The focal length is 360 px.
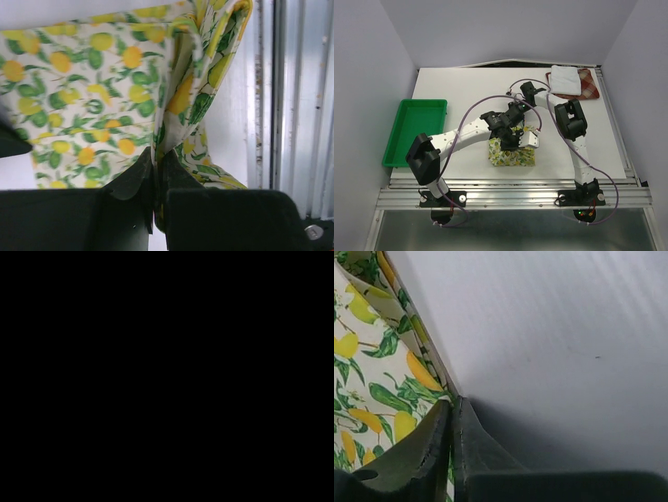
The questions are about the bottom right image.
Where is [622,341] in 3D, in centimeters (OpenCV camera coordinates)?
(3.0, -0.9, 9.1)

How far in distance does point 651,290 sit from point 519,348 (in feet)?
0.143

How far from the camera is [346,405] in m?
0.188

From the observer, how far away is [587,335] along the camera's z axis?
9.7 centimetres

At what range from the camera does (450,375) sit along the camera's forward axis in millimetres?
140

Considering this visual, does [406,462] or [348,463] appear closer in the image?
[406,462]

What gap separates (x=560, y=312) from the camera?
10.1 centimetres

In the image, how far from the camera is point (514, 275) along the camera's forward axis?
10.9 cm

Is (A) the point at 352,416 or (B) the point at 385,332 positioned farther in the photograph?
(A) the point at 352,416

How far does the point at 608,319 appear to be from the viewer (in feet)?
0.301

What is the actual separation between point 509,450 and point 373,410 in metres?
0.080

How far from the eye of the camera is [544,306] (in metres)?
0.104

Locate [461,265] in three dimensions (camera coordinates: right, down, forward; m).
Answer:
(-0.014, -0.039, 0.123)

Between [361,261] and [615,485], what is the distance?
15.6cm

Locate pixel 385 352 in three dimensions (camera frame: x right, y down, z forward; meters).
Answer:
(-0.050, -0.010, 0.149)

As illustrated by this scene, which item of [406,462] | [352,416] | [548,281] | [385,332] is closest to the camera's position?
[406,462]

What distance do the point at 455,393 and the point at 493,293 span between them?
0.148 feet

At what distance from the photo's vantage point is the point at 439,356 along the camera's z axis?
142 mm

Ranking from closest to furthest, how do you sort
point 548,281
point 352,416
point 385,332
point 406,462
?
point 406,462 < point 548,281 < point 385,332 < point 352,416

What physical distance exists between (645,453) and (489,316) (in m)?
0.062

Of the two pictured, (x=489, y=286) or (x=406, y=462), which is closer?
(x=406, y=462)

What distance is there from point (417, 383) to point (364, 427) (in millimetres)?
63

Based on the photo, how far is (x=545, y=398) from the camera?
113 mm
